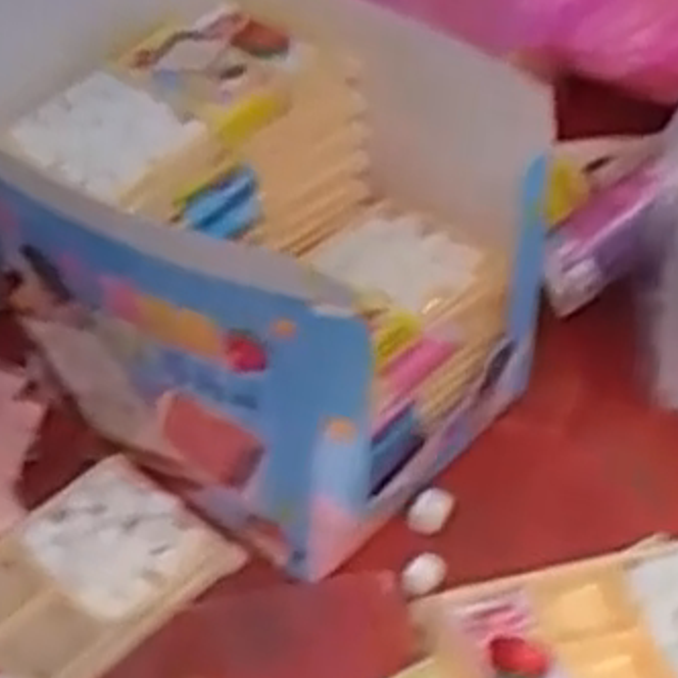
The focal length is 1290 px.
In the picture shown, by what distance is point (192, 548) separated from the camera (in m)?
0.508

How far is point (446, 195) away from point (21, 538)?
8.81 inches

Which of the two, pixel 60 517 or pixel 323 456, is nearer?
pixel 323 456

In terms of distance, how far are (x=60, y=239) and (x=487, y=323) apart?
17.6 cm

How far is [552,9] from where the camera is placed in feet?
2.161

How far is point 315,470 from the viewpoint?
1.529 feet

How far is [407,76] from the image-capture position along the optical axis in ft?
1.703

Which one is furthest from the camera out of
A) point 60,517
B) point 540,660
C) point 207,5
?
point 207,5

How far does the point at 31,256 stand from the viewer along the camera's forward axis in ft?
1.642

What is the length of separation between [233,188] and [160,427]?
98mm

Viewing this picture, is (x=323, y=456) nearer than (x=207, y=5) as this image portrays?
Yes

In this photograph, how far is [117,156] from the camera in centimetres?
47.7

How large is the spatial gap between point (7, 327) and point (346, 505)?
0.212 m

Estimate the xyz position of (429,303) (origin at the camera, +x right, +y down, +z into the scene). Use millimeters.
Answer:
(37, -14, 524)

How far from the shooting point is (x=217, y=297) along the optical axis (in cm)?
43.7

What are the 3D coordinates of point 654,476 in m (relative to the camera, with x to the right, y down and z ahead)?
(0.135, 0.059, 0.551)

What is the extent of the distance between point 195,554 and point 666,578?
0.184 meters

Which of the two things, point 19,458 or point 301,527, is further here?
point 19,458

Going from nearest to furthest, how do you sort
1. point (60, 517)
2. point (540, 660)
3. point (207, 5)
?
1. point (540, 660)
2. point (60, 517)
3. point (207, 5)

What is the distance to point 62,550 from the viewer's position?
50.6 cm

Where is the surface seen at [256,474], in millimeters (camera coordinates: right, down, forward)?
(-31, 51, 480)

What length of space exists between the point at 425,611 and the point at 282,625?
55 mm

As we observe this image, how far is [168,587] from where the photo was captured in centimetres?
49.4
